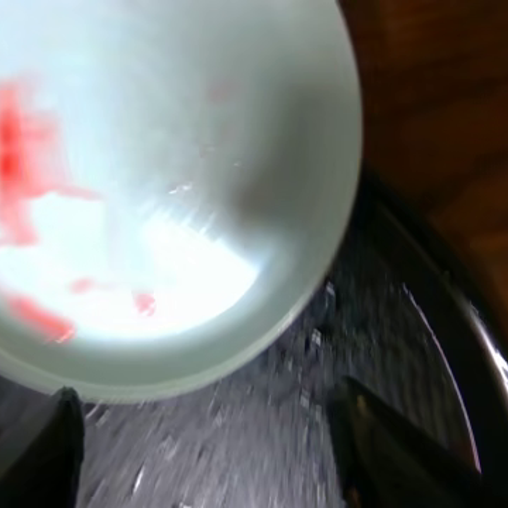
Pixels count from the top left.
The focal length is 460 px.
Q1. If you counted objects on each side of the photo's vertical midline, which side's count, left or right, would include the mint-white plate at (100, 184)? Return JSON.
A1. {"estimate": "left"}

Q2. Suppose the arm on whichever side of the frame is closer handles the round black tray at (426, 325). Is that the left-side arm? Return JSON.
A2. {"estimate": "no"}

